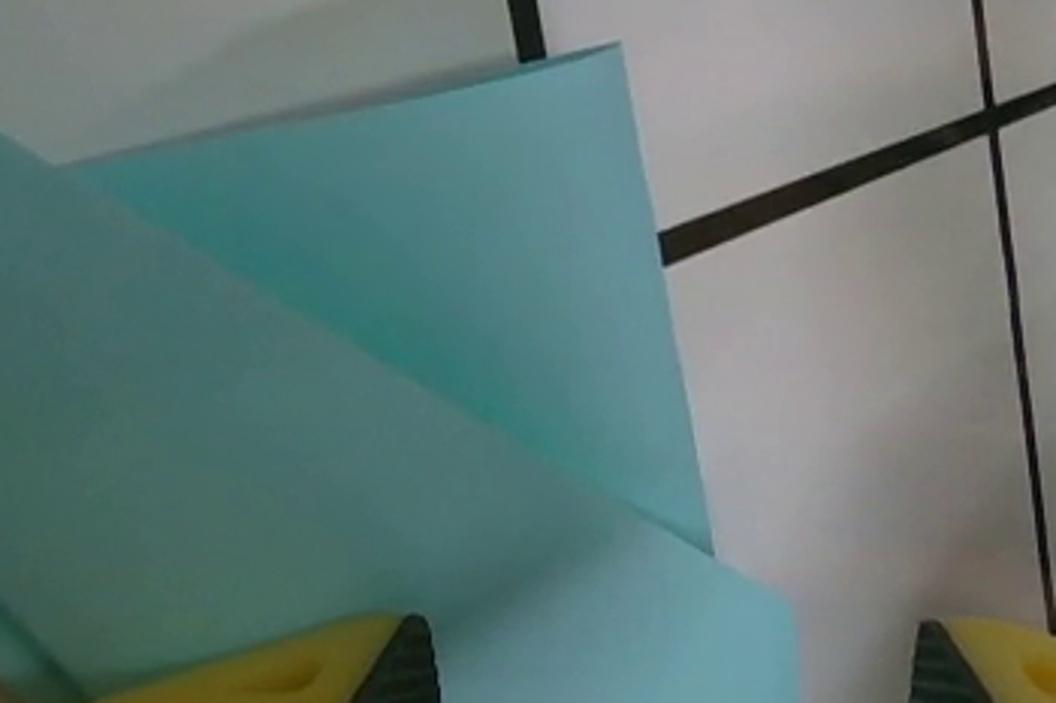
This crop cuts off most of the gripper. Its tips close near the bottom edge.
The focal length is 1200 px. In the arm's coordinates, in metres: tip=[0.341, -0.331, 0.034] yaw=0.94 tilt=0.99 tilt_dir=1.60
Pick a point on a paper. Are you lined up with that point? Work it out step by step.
Paper: at (303, 414)
Where the gripper would land if it went straight down: (470, 622)
Gap right in the picture: about -0.018 m
Gap up in the picture: about 0.020 m
Picture right, in the arm's axes = (cos(yaw), sin(yaw)) = (cos(0.94), sin(0.94)) = (0.590, 0.808)
Picture up, in the arm's axes = (-sin(yaw), cos(yaw)) = (-0.808, 0.590)
Move = gap right * picture right + gap up * picture up = -0.018 * (0.590, 0.808) + 0.020 * (-0.808, 0.590) = (-0.027, -0.003) m
Goal = tip + move = (0.341, -0.331) + (-0.027, -0.003) = (0.314, -0.334) m
Length of the move = sqrt((-0.027)^2 + (-0.003)^2) = 0.027 m
Lined up (within 0.02 m)? 0.027 >= 0.02, so no
